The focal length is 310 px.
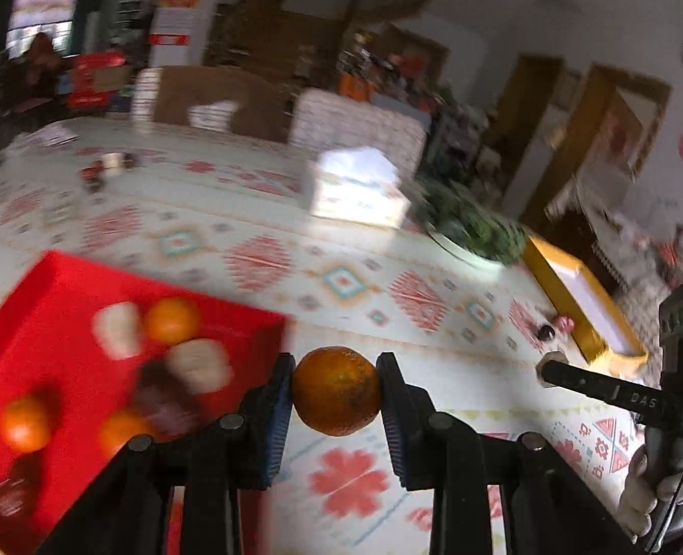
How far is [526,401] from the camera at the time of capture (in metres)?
0.268

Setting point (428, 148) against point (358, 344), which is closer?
point (358, 344)

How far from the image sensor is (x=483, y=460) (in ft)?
0.185

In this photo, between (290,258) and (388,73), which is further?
(388,73)

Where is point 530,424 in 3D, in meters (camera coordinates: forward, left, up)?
(0.246, -0.189, -0.145)

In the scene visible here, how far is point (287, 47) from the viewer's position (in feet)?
9.406

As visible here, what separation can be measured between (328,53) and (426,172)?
1.837m

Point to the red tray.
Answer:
(49, 288)

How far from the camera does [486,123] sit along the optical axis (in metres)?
3.250

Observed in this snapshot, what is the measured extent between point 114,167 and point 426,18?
473.2 centimetres

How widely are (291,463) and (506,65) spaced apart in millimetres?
4557

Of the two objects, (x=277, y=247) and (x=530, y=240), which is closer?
(x=277, y=247)

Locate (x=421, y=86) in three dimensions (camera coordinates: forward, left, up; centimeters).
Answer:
(249.5, -76.3, 181.0)

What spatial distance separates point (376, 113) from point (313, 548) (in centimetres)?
95.2

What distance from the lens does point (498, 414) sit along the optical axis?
0.808 ft

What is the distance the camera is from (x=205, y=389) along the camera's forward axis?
0.587 ft

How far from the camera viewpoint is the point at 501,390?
271 millimetres

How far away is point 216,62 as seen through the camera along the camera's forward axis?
262.3 cm
